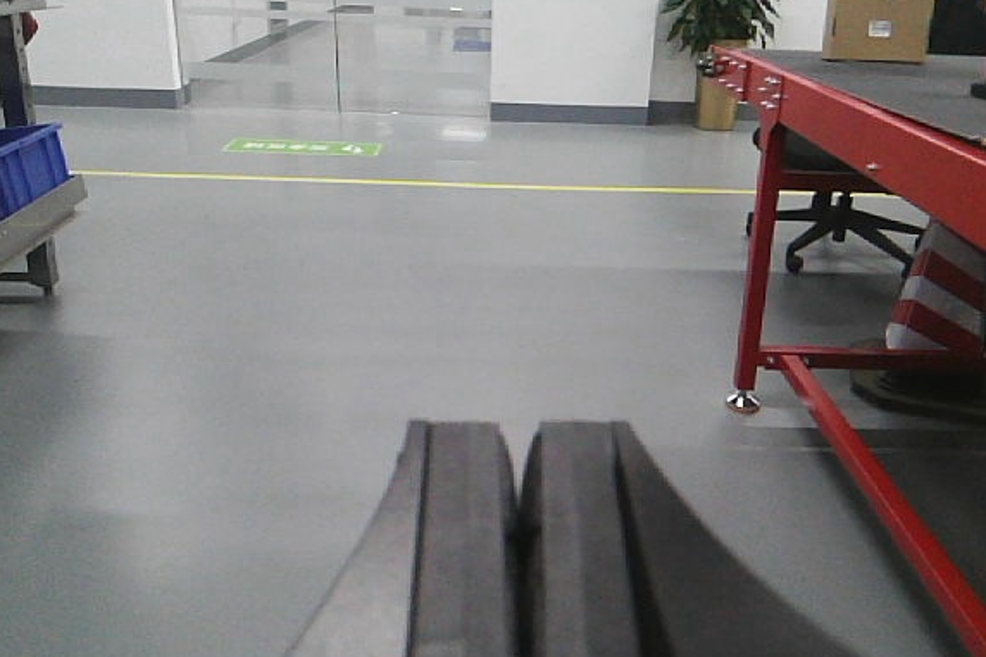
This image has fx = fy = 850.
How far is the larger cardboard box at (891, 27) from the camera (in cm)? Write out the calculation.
Real span: about 23.8 cm
Endpoints: (827, 25), (928, 29)
Span in the image = sqrt((928 - 827)^2 + (29 - 25)^2) = 101 px
Distance from the camera = focal length * real span / span in the image = 850 * 23.8 / 101 = 200.3 cm
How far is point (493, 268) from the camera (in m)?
2.777
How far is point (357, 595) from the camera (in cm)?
8.4
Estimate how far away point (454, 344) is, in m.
2.243
